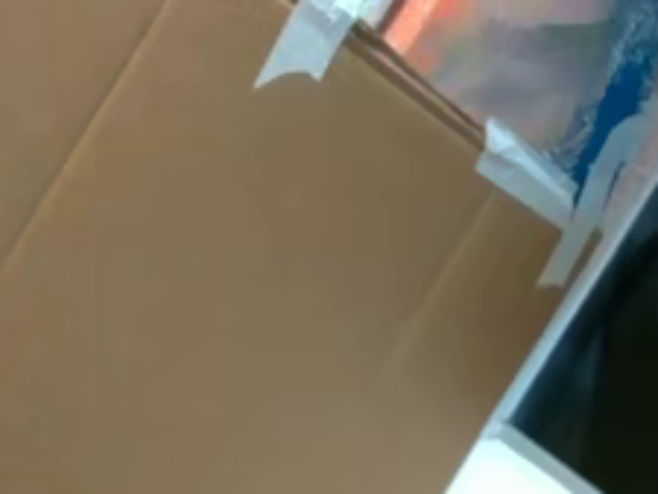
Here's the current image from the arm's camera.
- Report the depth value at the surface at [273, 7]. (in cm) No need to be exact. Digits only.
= 56
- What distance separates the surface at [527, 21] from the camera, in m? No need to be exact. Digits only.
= 0.72
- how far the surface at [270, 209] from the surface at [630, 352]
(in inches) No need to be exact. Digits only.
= 19
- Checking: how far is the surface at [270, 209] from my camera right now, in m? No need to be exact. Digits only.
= 0.63
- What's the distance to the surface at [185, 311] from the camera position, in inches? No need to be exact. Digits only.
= 24
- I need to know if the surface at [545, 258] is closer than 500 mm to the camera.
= nope
